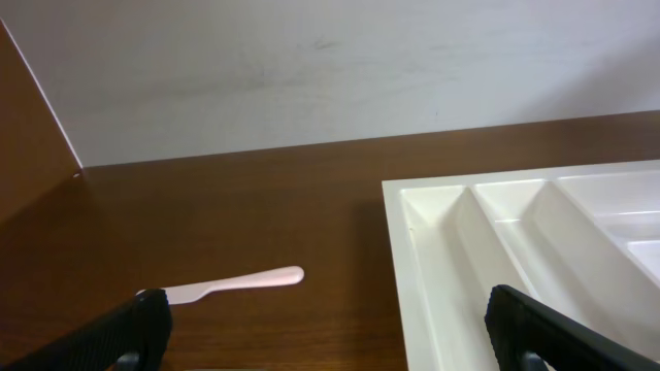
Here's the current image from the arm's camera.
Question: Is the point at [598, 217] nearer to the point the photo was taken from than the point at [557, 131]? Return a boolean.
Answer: true

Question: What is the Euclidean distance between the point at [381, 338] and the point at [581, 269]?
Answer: 7 in

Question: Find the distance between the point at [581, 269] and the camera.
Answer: 11 in

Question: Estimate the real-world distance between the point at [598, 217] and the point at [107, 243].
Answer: 22 in

